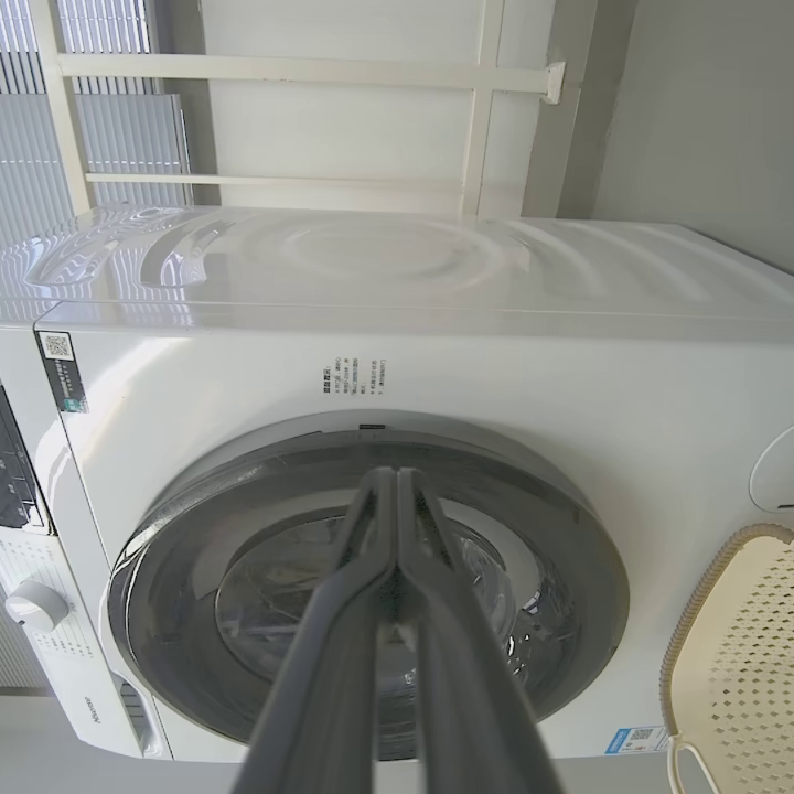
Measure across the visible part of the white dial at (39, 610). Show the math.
Actual span ≈ 5.1 cm
Opposite edges: (17, 588), (55, 626)
Span in the image = √((55 − 17)² + (626 − 588)²) = 54 px
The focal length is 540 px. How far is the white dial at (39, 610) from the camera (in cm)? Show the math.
Distance = focal length × actual span ÷ span in the image = 540 × 5.1 ÷ 54 = 51.0 cm
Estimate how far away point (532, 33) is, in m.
0.995
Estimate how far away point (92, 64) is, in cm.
91.2
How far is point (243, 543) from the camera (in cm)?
45.0
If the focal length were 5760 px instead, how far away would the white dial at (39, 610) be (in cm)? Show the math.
Distance = focal length × actual span ÷ span in the image = 5760 × 5.1 ÷ 54 = 544.0 cm
